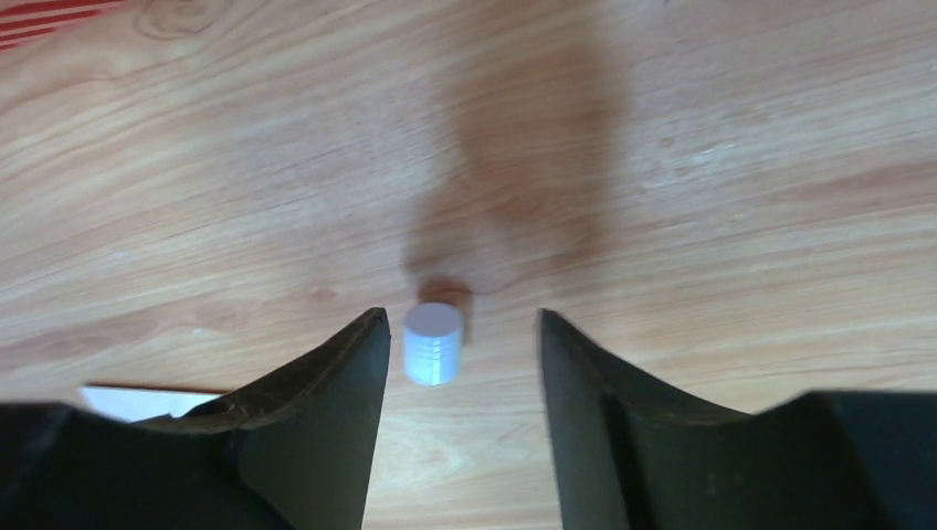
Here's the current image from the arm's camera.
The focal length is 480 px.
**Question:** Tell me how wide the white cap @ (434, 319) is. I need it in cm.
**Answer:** 1.9 cm

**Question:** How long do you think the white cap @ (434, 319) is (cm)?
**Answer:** 2.9 cm

